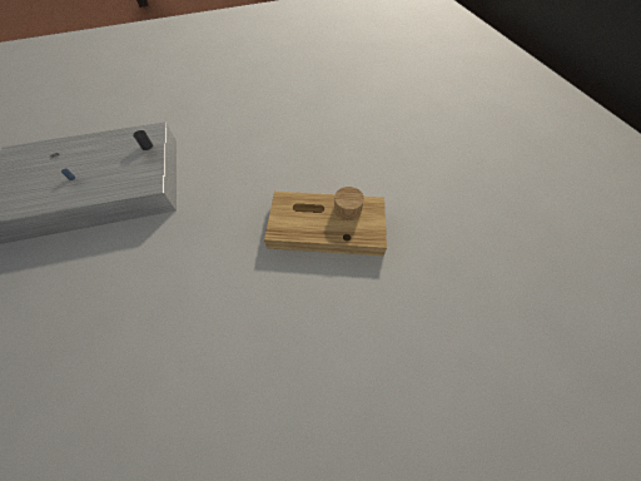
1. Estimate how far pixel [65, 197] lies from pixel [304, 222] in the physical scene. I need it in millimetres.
257
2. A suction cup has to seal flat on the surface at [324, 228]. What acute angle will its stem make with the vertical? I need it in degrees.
0
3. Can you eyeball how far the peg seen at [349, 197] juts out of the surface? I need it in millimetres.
20
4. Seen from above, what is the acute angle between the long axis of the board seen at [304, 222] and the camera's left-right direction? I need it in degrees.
4
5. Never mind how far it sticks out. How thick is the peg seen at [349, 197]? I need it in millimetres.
31
